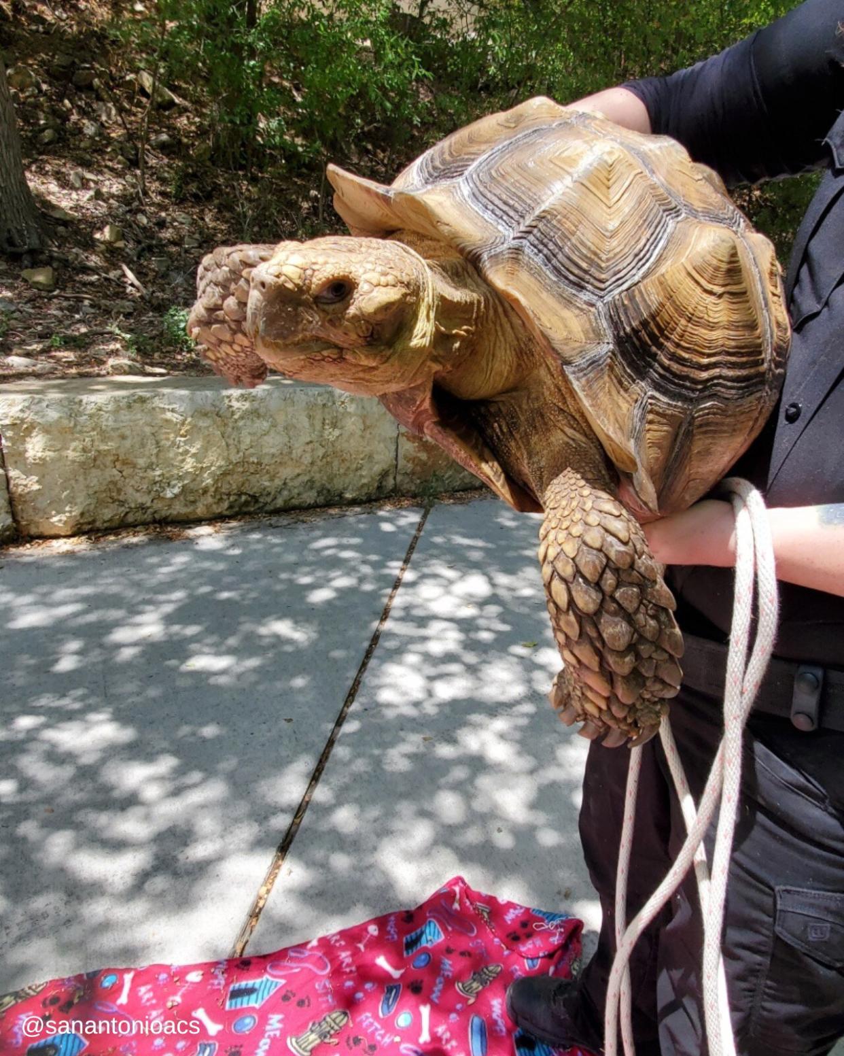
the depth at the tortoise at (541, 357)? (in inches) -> Approx. 27.1 inches.
